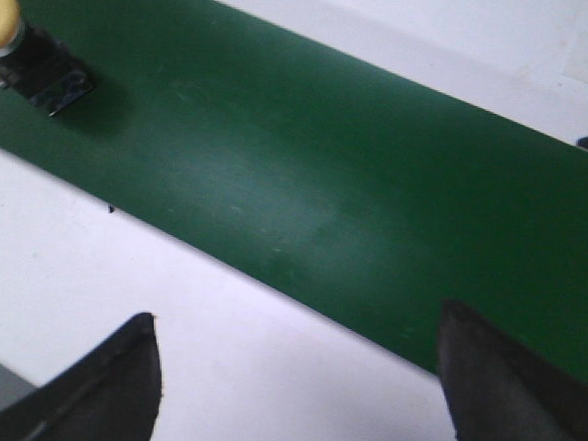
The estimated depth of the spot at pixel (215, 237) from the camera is 11.0 in.
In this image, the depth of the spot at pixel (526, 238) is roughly 10.4 in.
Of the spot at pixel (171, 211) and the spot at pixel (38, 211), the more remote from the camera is the spot at pixel (38, 211).
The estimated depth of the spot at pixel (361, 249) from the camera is 10.7 in.
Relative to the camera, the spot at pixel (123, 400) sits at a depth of 3.6 in.
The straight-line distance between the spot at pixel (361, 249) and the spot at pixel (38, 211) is 9.8 in.
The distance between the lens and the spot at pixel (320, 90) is 11.5 in.
